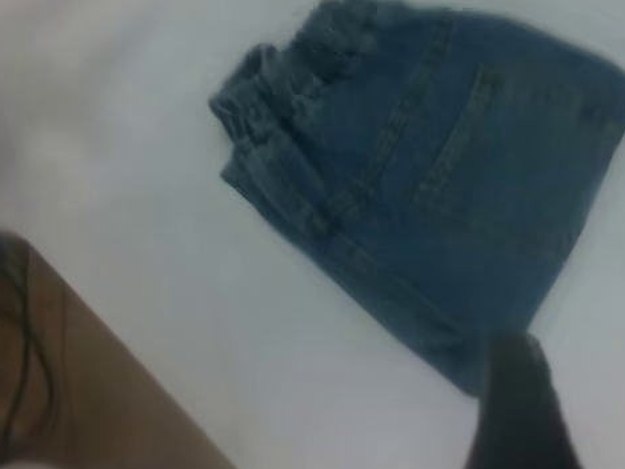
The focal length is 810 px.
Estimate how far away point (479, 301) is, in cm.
56.3
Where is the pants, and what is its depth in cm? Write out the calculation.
Location: (444, 185)
Endpoints: (295, 33), (569, 252)
Apparent span = √((569 − 295)² + (252 − 33)²) = 351 px
Physical span ≈ 26.3 cm
Depth = focal length × physical span / apparent span = 810 × 26.3 / 351 = 60.7 cm
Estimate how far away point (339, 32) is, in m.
0.630
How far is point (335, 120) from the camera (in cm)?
60.4
